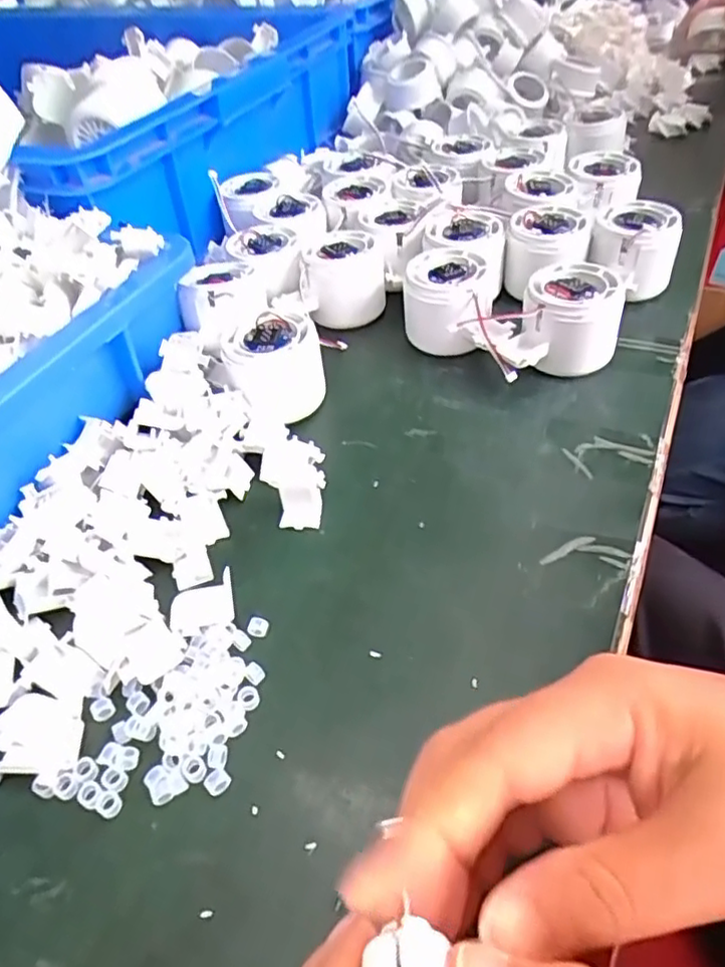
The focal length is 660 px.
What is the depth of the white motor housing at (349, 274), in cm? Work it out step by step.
Opposite edges: (344, 230), (344, 331)
True size ≈ 7.4 cm
Apparent size = 331 - 230 = 101 px
Depth = focal length * true size / apparent size = 660 * 7.4 / 101 = 48.4 cm
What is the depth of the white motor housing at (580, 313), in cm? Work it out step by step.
Opposite edges: (574, 263), (574, 378)
True size ≈ 7.2 cm
Apparent size = 378 - 263 = 115 px
Depth = focal length * true size / apparent size = 660 * 7.2 / 115 = 41.3 cm
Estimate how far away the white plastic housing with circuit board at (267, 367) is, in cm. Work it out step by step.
Opposite edges: (282, 311), (282, 423)
True size ≈ 6.9 cm
Apparent size = 423 - 311 = 112 px
Depth = focal length * true size / apparent size = 660 * 6.9 / 112 = 40.7 cm
